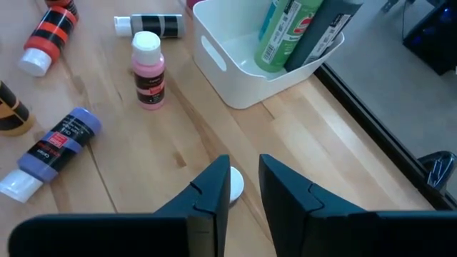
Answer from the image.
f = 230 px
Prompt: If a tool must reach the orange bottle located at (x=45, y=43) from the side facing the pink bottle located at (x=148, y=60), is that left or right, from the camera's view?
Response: Right

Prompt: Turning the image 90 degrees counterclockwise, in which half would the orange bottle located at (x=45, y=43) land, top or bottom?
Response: Bottom

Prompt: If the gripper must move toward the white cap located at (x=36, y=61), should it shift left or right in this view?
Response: Left

